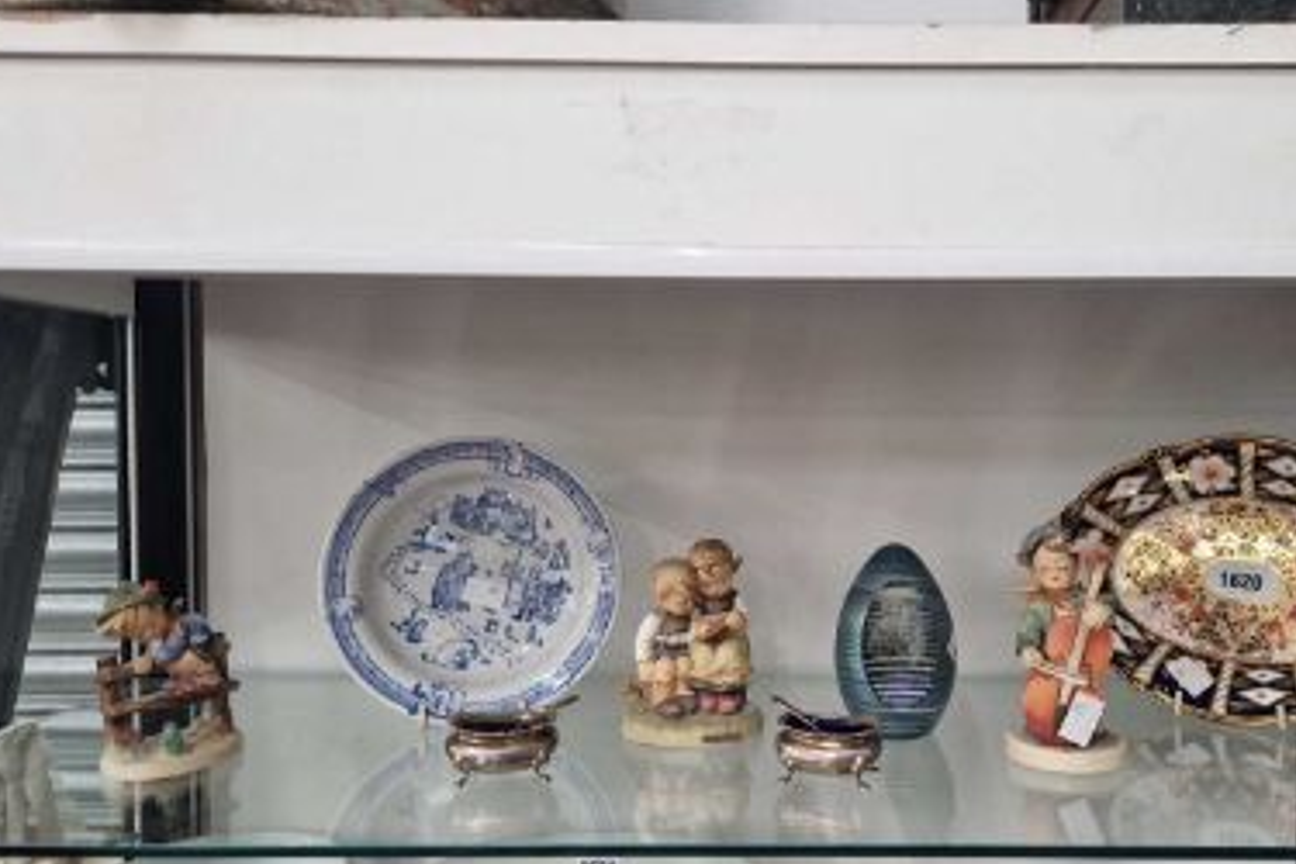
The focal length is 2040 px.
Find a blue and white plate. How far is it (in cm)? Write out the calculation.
Position in the image: (471, 578)
Endpoints: (326, 603), (616, 558)
Apparent span = √((616 − 326)² + (603 − 558)²) = 293 px
True span ≈ 17.0 cm
Distance = focal length × true span / apparent span = 2040 × 17.0 / 293 = 118.4 cm
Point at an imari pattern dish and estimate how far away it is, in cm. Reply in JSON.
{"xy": [1266, 578], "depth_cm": 115.2}
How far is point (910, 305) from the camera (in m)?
1.227
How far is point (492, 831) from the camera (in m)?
1.042
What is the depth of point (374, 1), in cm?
97.6
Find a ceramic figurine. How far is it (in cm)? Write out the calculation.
Position in the image: (1062, 658)
Endpoints: (1055, 523), (1069, 768)
Apparent span = √((1069 − 1055)² + (768 − 523)²) = 245 px
True span ≈ 13.0 cm
Distance = focal length × true span / apparent span = 2040 × 13.0 / 245 = 108.2 cm
